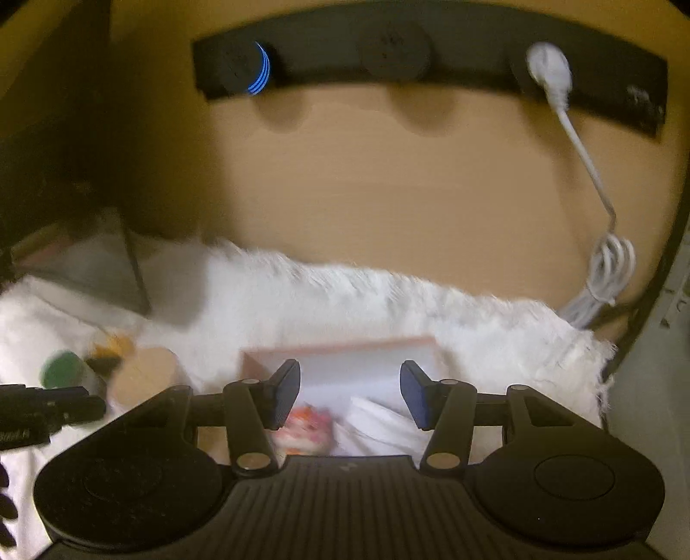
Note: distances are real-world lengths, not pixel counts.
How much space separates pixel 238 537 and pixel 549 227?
340 millimetres

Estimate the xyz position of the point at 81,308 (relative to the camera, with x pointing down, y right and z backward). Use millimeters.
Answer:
(26, -464, -406)

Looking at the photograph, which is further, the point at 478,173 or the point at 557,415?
the point at 478,173

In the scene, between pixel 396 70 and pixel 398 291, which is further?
pixel 398 291

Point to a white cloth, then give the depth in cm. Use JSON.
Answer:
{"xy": [383, 424], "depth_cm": 30.5}

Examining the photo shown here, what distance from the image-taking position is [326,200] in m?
0.341

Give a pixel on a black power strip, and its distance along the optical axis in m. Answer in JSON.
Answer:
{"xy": [431, 60], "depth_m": 0.210}

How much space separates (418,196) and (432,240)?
5.1 cm

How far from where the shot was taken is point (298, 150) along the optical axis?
316 millimetres

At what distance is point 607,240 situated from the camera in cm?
22.5

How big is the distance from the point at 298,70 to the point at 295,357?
11.20 inches

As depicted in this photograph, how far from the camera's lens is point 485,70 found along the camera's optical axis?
20.3 centimetres

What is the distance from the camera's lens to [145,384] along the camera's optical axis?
0.229 m

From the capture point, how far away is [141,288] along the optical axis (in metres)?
0.311

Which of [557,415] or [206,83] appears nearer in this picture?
[557,415]

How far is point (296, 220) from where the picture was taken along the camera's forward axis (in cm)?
36.8

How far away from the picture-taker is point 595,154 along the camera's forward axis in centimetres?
21.7

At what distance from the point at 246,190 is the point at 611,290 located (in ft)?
1.375

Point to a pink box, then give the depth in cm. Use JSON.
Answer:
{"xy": [340, 344], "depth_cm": 31.0}

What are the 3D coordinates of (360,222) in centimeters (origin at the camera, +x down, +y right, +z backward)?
(-7.7, 0.9, -34.5)

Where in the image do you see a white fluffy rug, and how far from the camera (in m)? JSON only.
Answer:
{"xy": [345, 296], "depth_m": 0.374}
